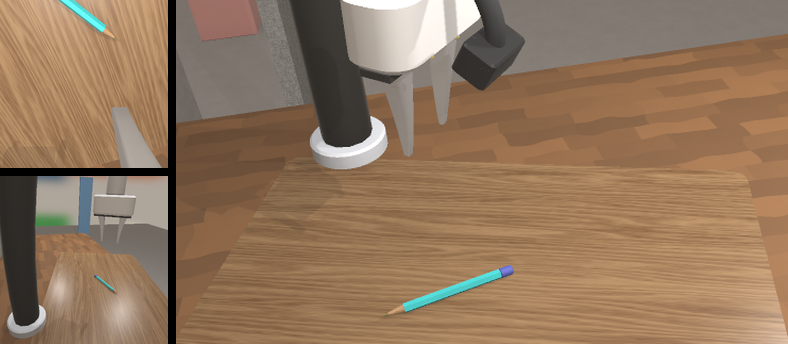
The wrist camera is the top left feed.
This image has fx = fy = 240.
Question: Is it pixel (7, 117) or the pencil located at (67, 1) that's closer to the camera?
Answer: pencil located at (67, 1)

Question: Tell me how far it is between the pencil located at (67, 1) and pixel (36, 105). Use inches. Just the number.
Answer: 5

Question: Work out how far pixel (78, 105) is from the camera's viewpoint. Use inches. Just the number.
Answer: 12

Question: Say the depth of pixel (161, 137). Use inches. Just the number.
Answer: 13

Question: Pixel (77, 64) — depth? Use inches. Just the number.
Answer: 11

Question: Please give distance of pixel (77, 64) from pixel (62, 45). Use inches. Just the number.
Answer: 1

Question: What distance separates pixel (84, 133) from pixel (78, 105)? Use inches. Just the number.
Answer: 2

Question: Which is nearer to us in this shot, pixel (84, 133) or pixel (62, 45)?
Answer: pixel (62, 45)

